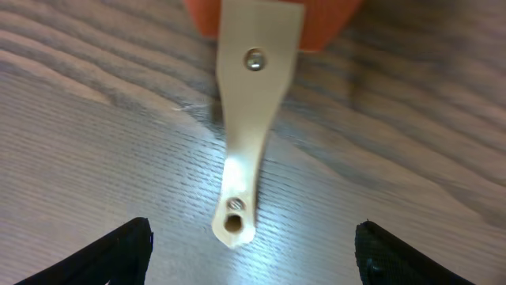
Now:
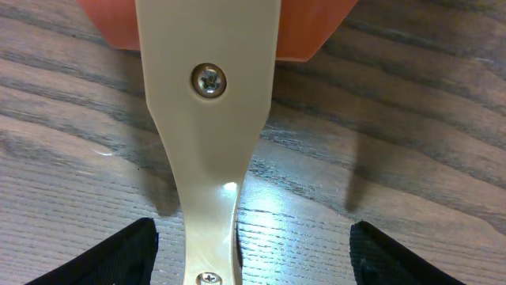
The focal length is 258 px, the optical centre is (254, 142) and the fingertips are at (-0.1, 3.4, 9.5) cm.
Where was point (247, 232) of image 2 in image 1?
[264, 179]
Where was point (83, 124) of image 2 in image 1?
[166, 88]
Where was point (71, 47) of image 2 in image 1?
[171, 37]
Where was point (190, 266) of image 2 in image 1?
[223, 194]
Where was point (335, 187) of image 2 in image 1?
[331, 148]
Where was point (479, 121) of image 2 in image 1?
[434, 107]
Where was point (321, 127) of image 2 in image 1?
[324, 102]
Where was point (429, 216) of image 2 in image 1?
[399, 178]
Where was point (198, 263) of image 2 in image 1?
[229, 193]
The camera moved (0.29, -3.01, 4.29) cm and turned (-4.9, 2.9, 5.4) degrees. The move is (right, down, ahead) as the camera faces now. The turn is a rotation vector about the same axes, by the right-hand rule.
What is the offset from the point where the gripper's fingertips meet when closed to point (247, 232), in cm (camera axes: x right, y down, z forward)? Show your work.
In image 1: (264, 179)
Lens distortion: small
Corrected for the turn = (264, 179) rotated by (4.9, -2.9, -5.4) degrees = (253, 156)
Disparity in y = 156 - 232 = -76 px
Pixels from centre = 156 - 142 = 14 px
Depth = (focal length · move down - pixels from centre · move ahead) / disparity = (258 · (-3.01) - 14 · 4.29) / (-76) = (-776.58 - 60.06) / (-76) = -836.64 / (-76) = 11.0 cm
Right of the camera = (x - centre x) · depth / focal length = (247 - 254) · 11.0 / 258 = -0.3 cm
Down from the camera = (y - centre y) · depth / focal length = (232 - 142) · 11.0 / 258 = 3.8 cm
Offset = (right, down, depth) - fingertips = (-0.3, 3.8, 11.0) - (-0.1, 3.4, 9.5) = (-0.2, 0.4, 1.5) cm
Between the fingers? maybe
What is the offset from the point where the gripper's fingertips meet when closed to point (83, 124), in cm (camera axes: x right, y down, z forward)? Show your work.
In image 1: (166, 88)
Lens distortion: small
Corrected for the turn = (166, 88) rotated by (4.9, -2.9, -5.4) degrees = (143, 73)
Disparity in x = 143 - 83 = 60 px
Pixels from centre = 143 - 254 = -111 px
Depth = (focal length · move right - pixels from centre · move ahead) / disparity = (258 · 0.29 - (-111) · 4.29) / 60 = (74.82 - (-476.19)) / 60 = 551.01 / 60 = 9.2 cm
Right of the camera = (x - centre x) · depth / focal length = (83 - 254) · 9.2 / 258 = -6.1 cm
Down from the camera = (y - centre y) · depth / focal length = (124 - 142) · 9.2 / 258 = -0.6 cm
Offset = (right, down, depth) - fingertips = (-6.1, -0.6, 9.2) - (-0.1, 3.4, 9.5) = (-6.0, -4.0, -0.3) cm
Between the fingers? no
